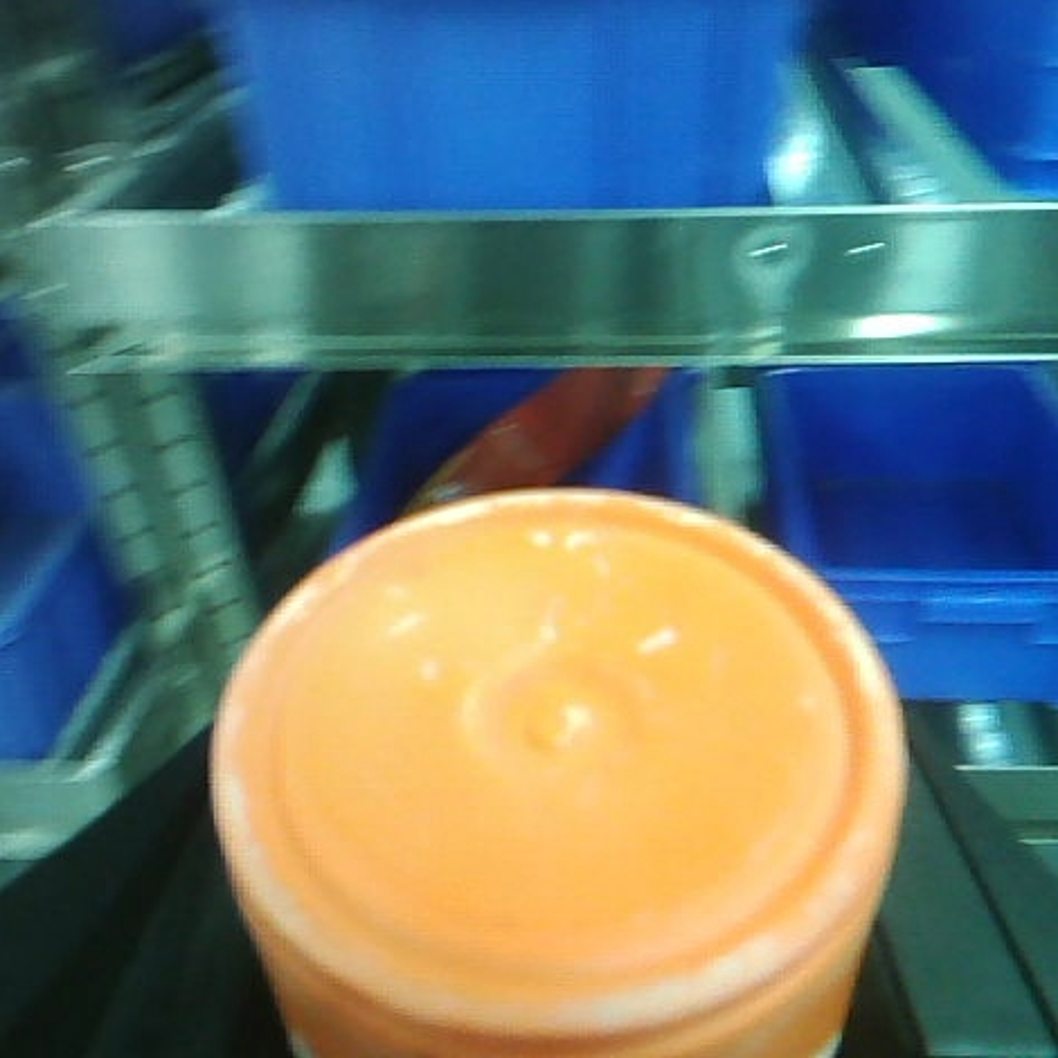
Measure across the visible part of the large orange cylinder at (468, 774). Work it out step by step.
Physical size: about 5.1 cm
Opposite edges: (212, 774), (906, 774)
Apparent size = 906 - 212 = 694 px
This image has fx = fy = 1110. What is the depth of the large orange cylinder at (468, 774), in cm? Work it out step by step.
Distance = focal length * physical size / apparent size = 1110 * 5.1 / 694 = 8.2 cm
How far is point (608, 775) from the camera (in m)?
0.082
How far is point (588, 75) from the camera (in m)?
0.632
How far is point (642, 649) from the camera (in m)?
0.090
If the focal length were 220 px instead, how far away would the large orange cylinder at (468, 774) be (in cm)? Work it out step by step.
Distance = focal length * physical size / apparent size = 220 * 5.1 / 694 = 1.6 cm
